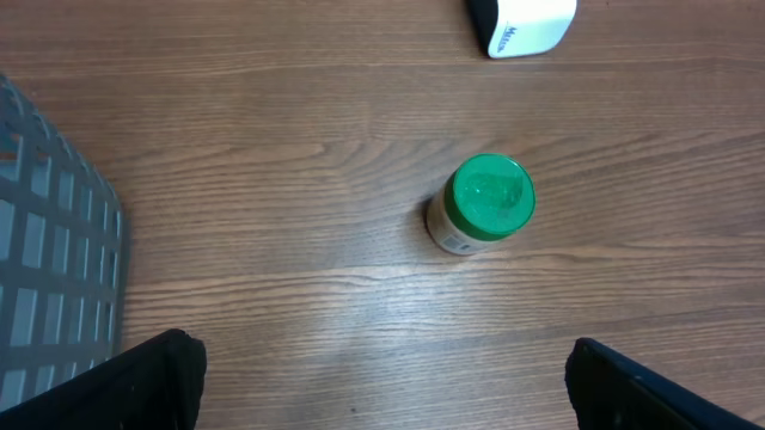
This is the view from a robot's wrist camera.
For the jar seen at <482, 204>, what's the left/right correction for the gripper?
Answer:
73 millimeters to the right
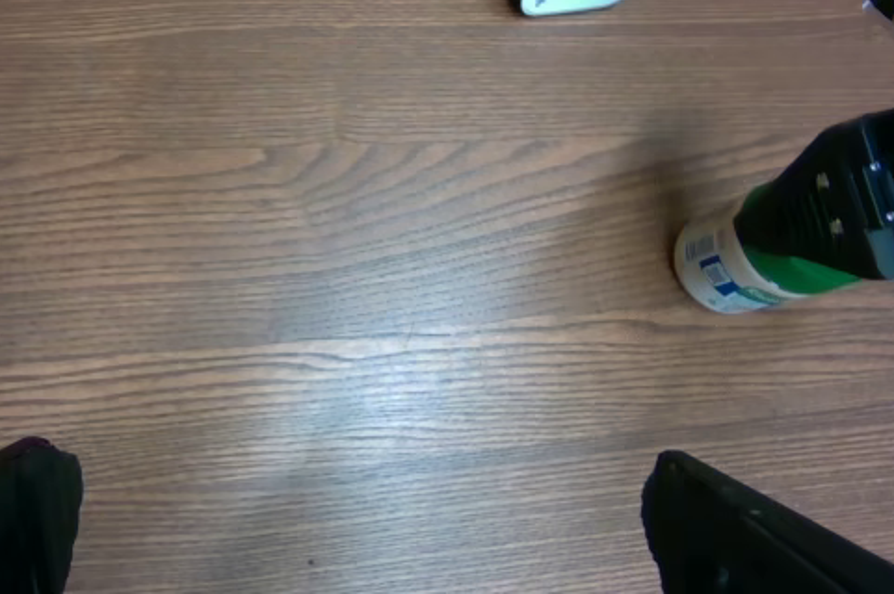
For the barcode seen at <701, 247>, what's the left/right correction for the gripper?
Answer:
205 millimeters to the right
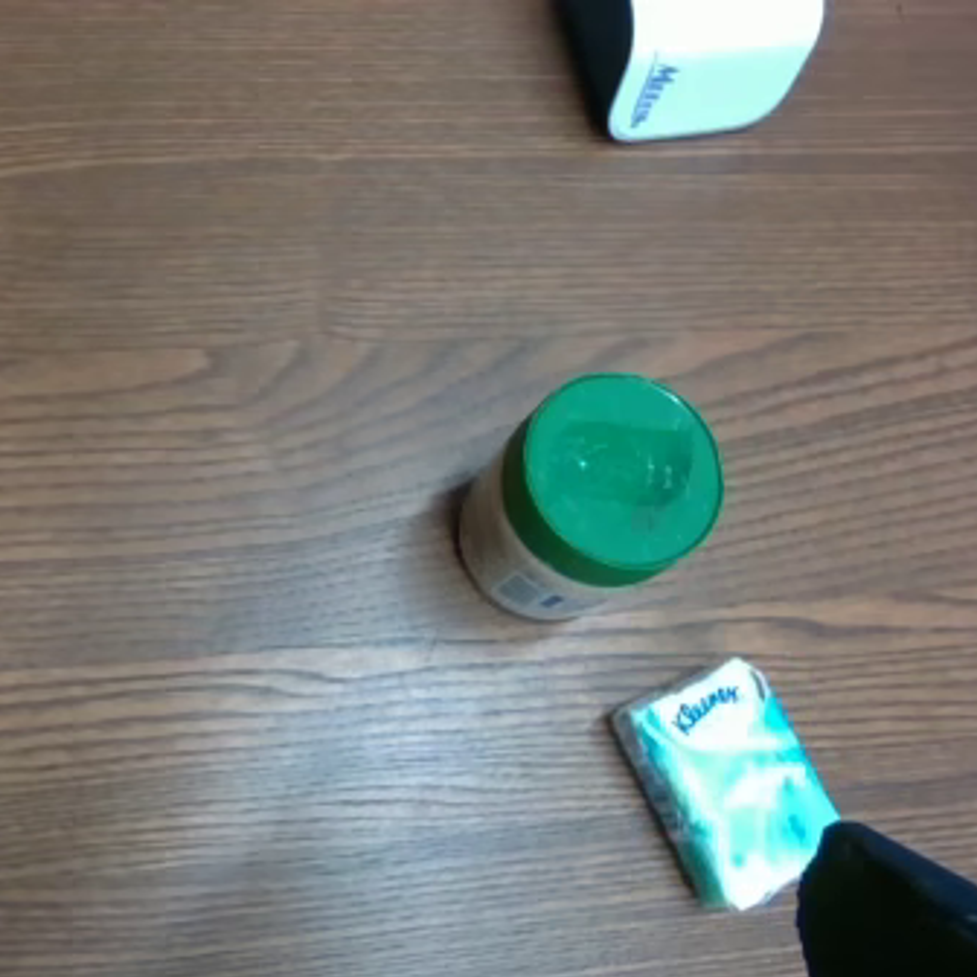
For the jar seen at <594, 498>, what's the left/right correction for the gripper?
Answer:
73 millimeters to the right
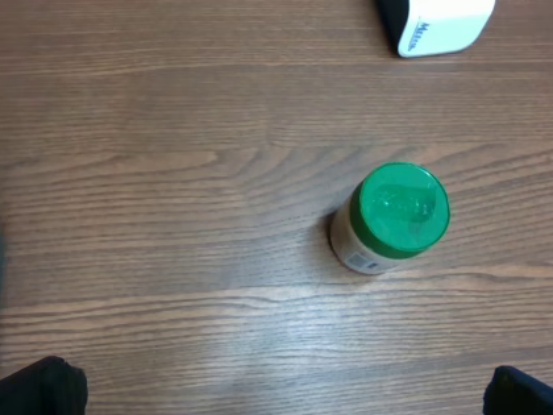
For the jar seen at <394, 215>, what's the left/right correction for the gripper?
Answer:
75 millimeters to the right
